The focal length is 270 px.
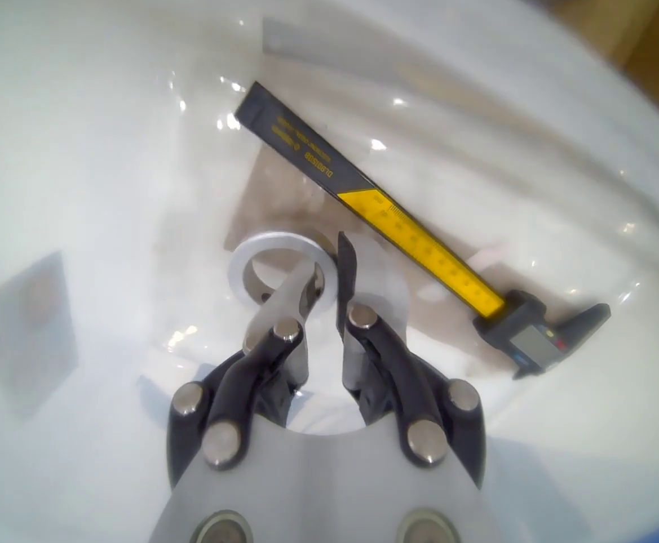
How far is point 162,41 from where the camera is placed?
0.094 m

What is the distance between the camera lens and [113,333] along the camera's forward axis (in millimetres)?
167

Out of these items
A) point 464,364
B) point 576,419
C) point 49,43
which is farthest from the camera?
point 576,419

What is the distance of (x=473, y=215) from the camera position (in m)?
0.131

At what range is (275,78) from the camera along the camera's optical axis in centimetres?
10.0

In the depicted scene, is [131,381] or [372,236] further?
[131,381]

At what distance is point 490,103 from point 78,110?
0.173 metres

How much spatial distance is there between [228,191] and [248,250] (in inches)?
1.15

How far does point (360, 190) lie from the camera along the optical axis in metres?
0.115

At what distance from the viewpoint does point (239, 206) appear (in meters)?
0.127

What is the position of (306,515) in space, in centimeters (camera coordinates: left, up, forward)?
(0.4, -4.5, 4.9)

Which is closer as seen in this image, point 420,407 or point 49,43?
point 420,407

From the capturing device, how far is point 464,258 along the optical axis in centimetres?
14.3

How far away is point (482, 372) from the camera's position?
0.191 metres

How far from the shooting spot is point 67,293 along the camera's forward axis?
0.151 meters

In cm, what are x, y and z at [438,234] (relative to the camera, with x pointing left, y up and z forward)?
(-5.5, 1.8, 13.6)

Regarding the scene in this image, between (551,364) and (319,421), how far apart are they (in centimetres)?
16.4

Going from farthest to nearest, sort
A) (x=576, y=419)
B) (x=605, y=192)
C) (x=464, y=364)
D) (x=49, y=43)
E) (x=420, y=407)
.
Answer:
(x=576, y=419) > (x=464, y=364) > (x=605, y=192) > (x=49, y=43) > (x=420, y=407)

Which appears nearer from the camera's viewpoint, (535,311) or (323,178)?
(323,178)

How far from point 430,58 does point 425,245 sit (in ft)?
0.253

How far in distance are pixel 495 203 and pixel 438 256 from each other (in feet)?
0.126

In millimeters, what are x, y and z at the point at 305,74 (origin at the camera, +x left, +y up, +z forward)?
(10, 76, 99)

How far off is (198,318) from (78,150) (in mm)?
102
